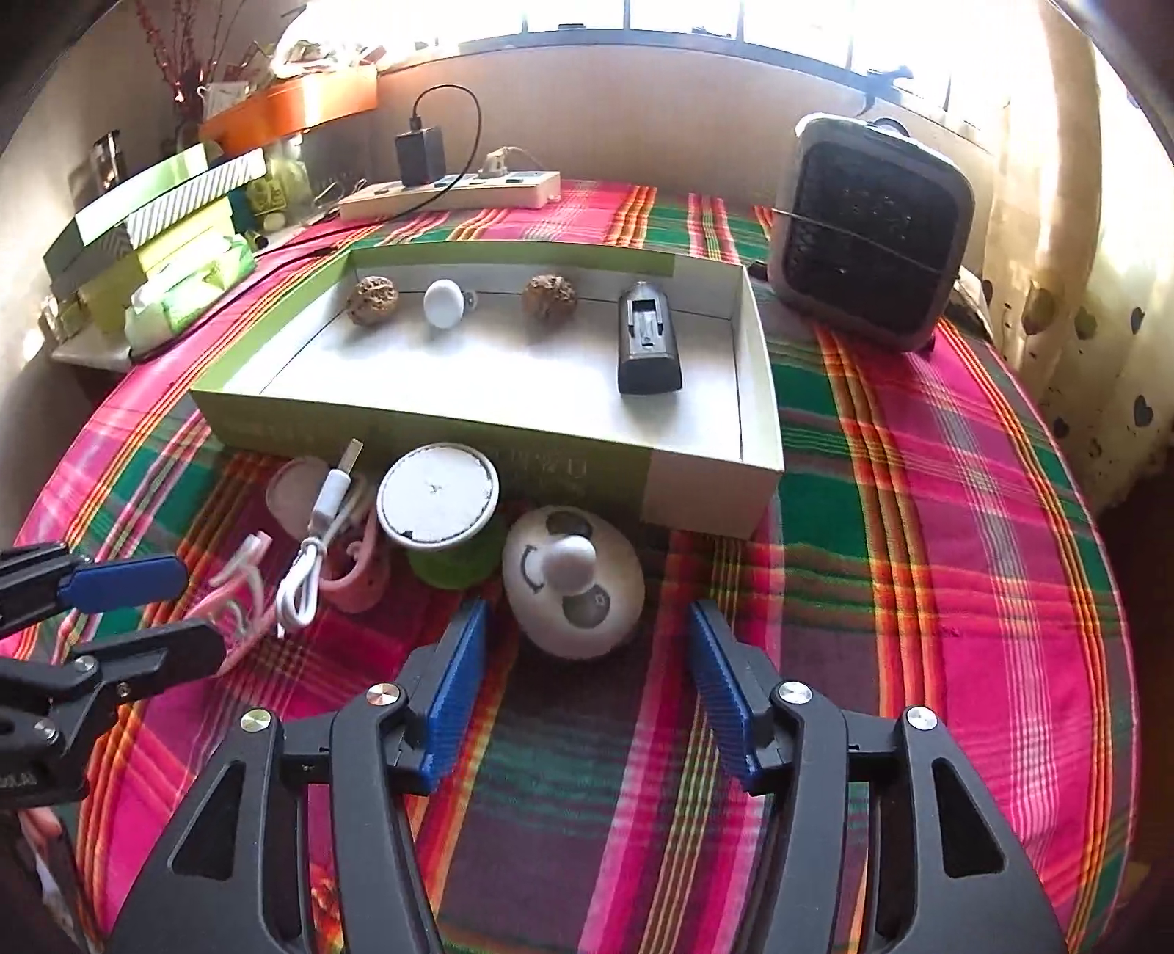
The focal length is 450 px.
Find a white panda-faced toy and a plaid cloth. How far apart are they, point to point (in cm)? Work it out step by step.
White panda-faced toy: at (572, 574), depth ≈ 11.1 cm
Plaid cloth: at (931, 531), depth ≈ 14.4 cm
Gap in the image plane ≈ 14.5 cm
Depth gap = 14.4 - 11.1 = 3.3 cm
Distance = sqrt(gap in the image plane^2 + depth gap^2) = sqrt(14.5^2 + 3.3^2) = 14.9 cm
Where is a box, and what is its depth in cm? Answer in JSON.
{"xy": [695, 459], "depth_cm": 11.9}
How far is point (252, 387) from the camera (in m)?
0.183
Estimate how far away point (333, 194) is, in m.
0.471
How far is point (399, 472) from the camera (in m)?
0.118
